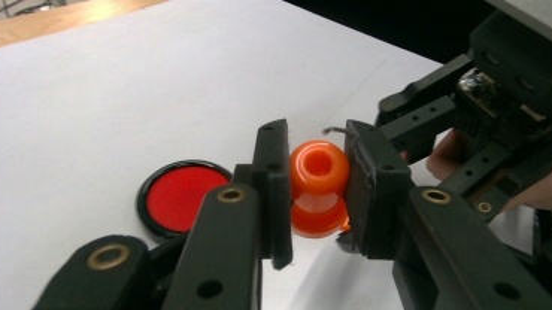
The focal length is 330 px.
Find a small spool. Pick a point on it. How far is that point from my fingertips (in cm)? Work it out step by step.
Where the fingertips would meet: pixel (308, 164), depth ≈ 10.8 cm
Small spool: pixel (318, 161), depth ≈ 10.4 cm
Forward = object depth − fingertip depth = 10.4 − 10.8 = -0.4 cm
Right of the fingertips ≈ 0.3 cm
Down from the fingertips ≈ -0.1 cm
Distance = √(forward² + right² + down²) = √((-0.4)² + 0.3² + (-0.1)²) = 0.5 cm
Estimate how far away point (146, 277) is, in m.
0.061
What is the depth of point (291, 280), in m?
0.199
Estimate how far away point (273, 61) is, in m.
0.380
